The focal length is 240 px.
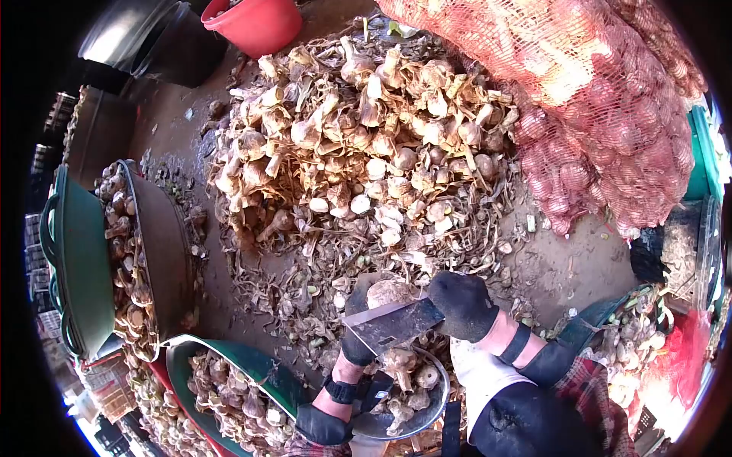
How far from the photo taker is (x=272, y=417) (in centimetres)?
39.0

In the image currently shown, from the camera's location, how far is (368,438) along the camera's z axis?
0.41 meters

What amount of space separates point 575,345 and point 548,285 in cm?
17.5

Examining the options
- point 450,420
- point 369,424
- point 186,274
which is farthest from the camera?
point 186,274

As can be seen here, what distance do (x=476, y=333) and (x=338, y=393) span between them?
0.20m

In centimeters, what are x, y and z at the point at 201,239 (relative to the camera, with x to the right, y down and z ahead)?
(-52.6, 0.9, 53.5)

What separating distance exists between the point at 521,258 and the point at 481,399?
0.34 meters

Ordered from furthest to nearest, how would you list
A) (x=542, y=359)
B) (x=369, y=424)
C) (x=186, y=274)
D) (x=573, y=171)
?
(x=186, y=274)
(x=369, y=424)
(x=573, y=171)
(x=542, y=359)

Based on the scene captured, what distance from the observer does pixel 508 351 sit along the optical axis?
0.25 meters

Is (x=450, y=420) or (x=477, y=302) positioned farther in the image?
(x=450, y=420)

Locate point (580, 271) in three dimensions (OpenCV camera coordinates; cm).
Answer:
(52.9, 9.5, 45.3)

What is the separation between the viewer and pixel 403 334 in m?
0.22

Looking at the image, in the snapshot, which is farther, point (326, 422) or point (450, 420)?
point (450, 420)

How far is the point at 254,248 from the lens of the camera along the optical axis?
51.8cm

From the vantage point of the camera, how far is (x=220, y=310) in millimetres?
548

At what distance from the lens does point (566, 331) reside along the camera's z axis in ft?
1.41

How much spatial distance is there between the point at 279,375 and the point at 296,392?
0.206ft

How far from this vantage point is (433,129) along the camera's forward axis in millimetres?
384

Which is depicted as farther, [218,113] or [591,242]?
[218,113]

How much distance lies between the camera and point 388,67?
0.32m

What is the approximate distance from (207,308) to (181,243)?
0.22m

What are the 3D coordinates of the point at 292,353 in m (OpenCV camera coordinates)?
(-0.240, 0.316, 0.539)

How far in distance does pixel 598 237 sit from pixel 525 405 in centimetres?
55.0
